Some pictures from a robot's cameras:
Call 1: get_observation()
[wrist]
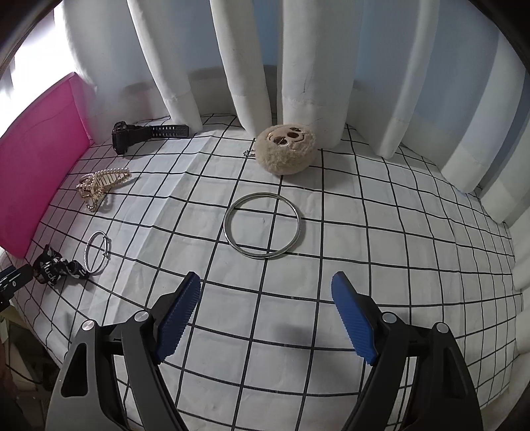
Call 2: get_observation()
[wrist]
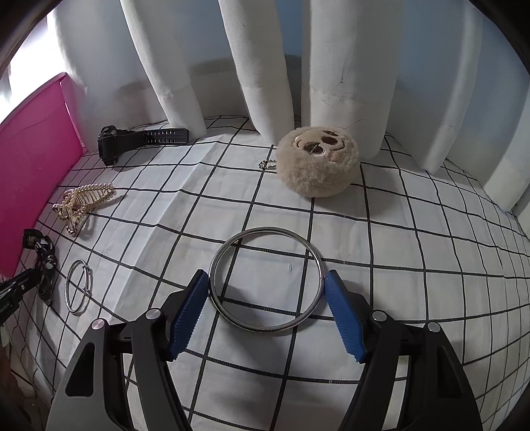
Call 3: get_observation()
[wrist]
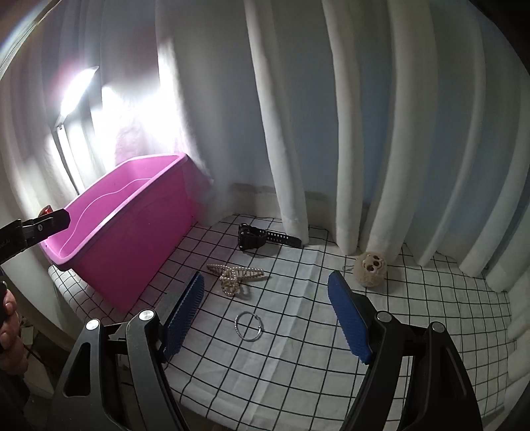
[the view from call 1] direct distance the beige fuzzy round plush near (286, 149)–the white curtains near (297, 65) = 9.9 centimetres
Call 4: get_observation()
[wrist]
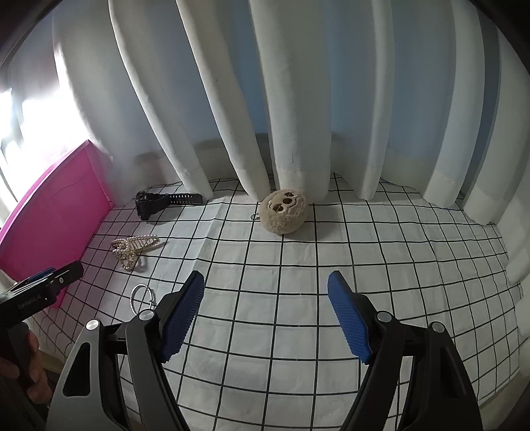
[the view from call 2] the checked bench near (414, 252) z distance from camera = 12.8 centimetres
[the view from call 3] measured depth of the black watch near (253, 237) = 40.5 centimetres
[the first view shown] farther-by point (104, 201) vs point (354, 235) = 2.8 centimetres
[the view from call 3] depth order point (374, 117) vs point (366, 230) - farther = Point (366, 230)
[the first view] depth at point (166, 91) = 21.5 centimetres
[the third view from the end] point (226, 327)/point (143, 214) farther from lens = Point (143, 214)
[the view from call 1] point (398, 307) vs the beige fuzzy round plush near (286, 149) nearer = Point (398, 307)
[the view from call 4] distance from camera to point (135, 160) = 39.5 centimetres
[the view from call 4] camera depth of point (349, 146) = 30.9 centimetres
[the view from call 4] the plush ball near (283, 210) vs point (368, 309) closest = Point (368, 309)
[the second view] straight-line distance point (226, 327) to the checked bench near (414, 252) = 14.8 centimetres
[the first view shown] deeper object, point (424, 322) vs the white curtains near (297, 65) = The white curtains near (297, 65)
